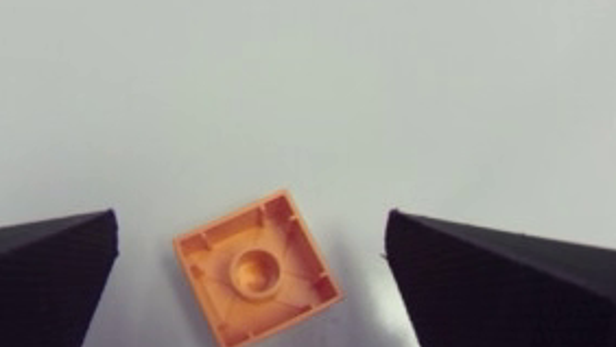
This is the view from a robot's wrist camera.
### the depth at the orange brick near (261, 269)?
By my estimate, the orange brick near (261, 269) is 13.7 centimeters from the camera.

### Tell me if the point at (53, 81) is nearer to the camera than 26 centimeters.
Yes.

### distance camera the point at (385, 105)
Looking through the camera, the point at (385, 105) is about 15.9 centimeters away.

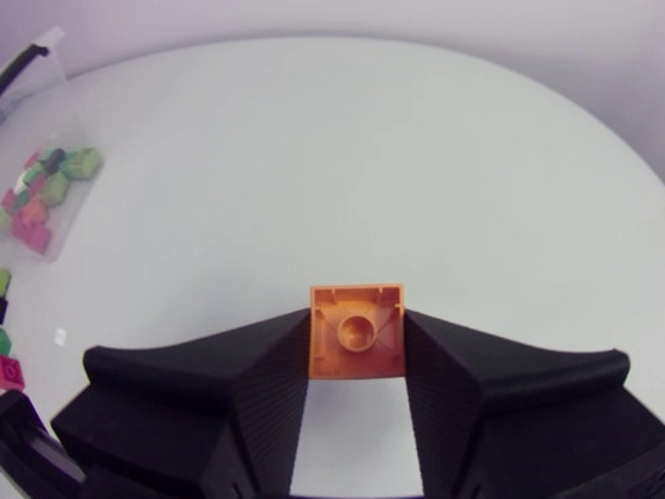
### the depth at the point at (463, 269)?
By my estimate, the point at (463, 269) is 20.8 centimeters from the camera.

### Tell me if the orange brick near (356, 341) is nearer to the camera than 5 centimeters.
No.

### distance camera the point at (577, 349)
Looking through the camera, the point at (577, 349) is about 17.0 centimeters away.

